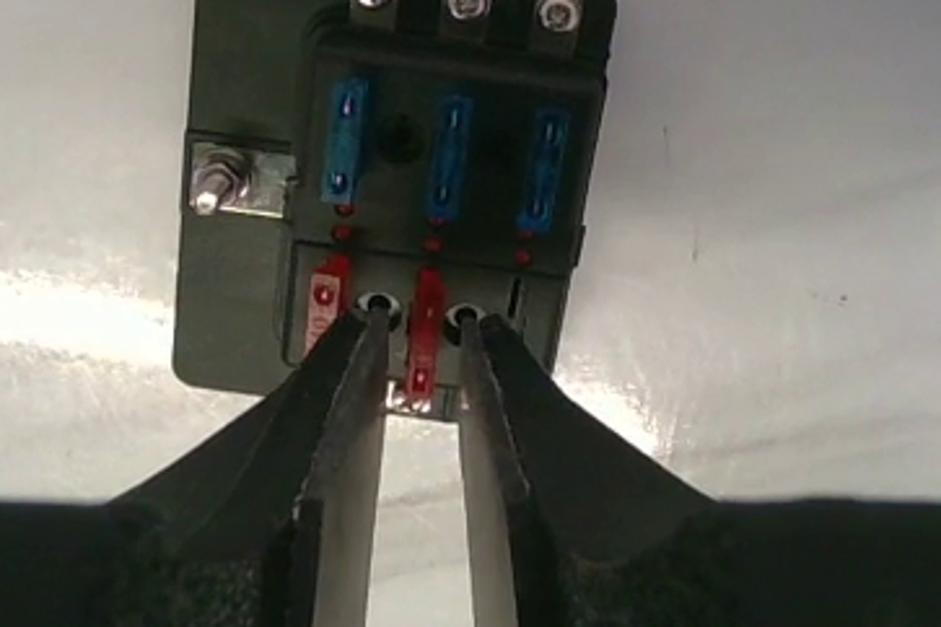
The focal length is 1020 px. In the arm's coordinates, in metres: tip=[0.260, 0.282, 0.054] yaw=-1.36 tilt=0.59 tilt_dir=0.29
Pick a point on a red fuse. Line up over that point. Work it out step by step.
Red fuse: at (429, 288)
Where the gripper would land: (412, 288)
Gap right in the image: about 0.003 m
Gap up in the image: about -0.001 m
Image right, in the arm's axes = (cos(yaw), sin(yaw)) = (cos(-1.36), sin(-1.36)) = (0.209, -0.978)
Image up, in the arm's axes = (-sin(yaw), cos(yaw)) = (0.978, 0.209)
Move = gap right * image right + gap up * image up = 0.003 * (0.209, -0.978) + (-0.001) * (0.978, 0.209) = (0.000, -0.003) m
New position = tip + move = (0.260, 0.282) + (0.000, -0.003) = (0.260, 0.279) m
Length of the move = sqrt(0.000^2 + (-0.003)^2) = 0.003 m
Lined up before moving (within 0.02 m)? 0.003 < 0.02, so yes
